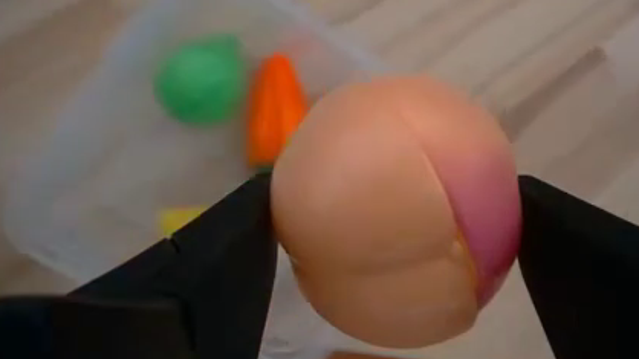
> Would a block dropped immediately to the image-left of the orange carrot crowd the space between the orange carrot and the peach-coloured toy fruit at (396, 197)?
no
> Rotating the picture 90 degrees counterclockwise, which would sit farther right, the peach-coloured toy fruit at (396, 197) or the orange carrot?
the peach-coloured toy fruit
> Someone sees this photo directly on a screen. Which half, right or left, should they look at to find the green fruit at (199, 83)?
left
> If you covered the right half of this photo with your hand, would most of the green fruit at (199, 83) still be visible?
yes
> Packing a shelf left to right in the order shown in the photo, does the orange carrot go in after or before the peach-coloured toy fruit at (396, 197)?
before
